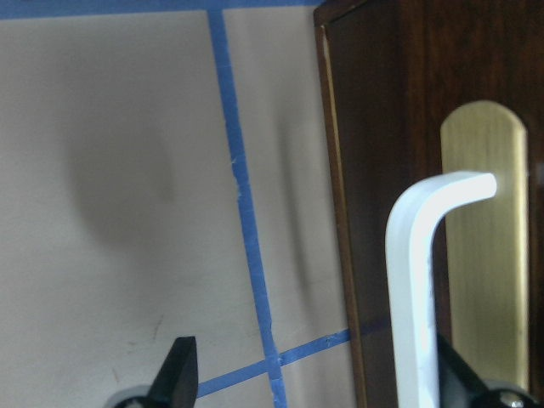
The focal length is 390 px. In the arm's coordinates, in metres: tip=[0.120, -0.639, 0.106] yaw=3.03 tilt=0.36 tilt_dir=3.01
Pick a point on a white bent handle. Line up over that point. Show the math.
White bent handle: at (411, 289)
Where the gripper would land: (235, 274)
Offset right in the image ~ 0.026 m
Offset up in the image ~ 0.031 m (as if seen from straight overhead; perspective puts the point's pixel below the landing spot)
Image right, in the arm's axes = (cos(yaw), sin(yaw)) = (cos(3.03), sin(3.03)) = (-0.994, 0.111)
Image up, in the arm's axes = (-sin(yaw), cos(yaw)) = (-0.111, -0.994)
Move = offset right * image right + offset up * image up = 0.026 * (-0.994, 0.111) + 0.031 * (-0.111, -0.994) = (-0.029, -0.028) m
New position = tip + move = (0.120, -0.639) + (-0.029, -0.028) = (0.091, -0.667) m
Distance to move = sqrt((-0.029)**2 + (-0.028)**2) = 0.040 m
Lined up before the move (within 0.02 m)? 0.040 >= 0.02, so no
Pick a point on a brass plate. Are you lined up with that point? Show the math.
Brass plate: at (485, 254)
Where the gripper would land: (235, 274)
Offset right in the image ~ 0.058 m
Offset up in the image ~ 0.040 m
Image right, in the arm's axes = (cos(yaw), sin(yaw)) = (cos(3.03), sin(3.03)) = (-0.994, 0.111)
Image up, in the arm's axes = (-sin(yaw), cos(yaw)) = (-0.111, -0.994)
Move = offset right * image right + offset up * image up = 0.058 * (-0.994, 0.111) + 0.040 * (-0.111, -0.994) = (-0.062, -0.033) m
New position = tip + move = (0.120, -0.639) + (-0.062, -0.033) = (0.058, -0.672) m
Distance to move = sqrt((-0.062)**2 + (-0.033)**2) = 0.070 m
Lined up (within 0.02 m)? 0.070 >= 0.02, so no
